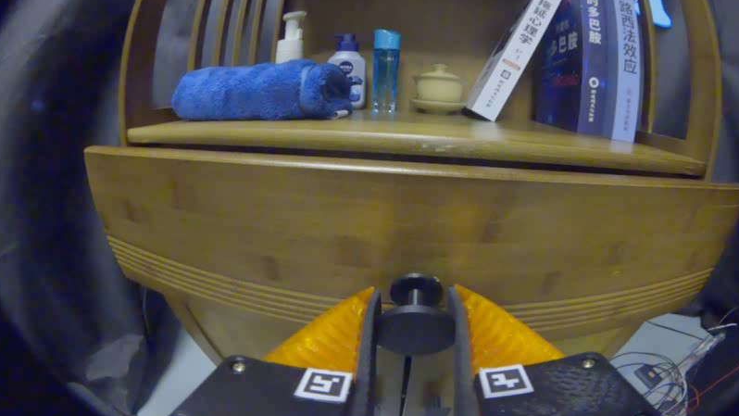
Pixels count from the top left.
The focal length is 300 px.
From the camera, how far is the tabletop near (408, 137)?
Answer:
Around 17.4 cm.
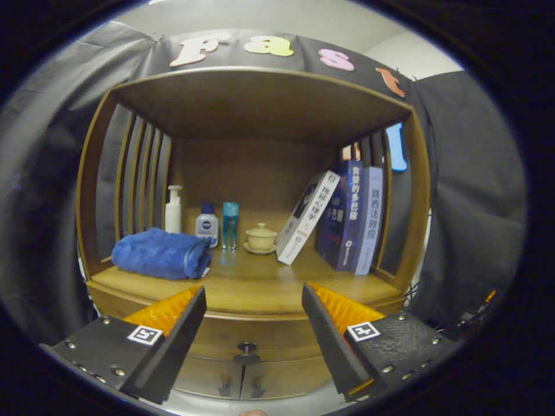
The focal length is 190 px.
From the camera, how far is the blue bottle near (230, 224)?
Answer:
Around 46.8 cm.
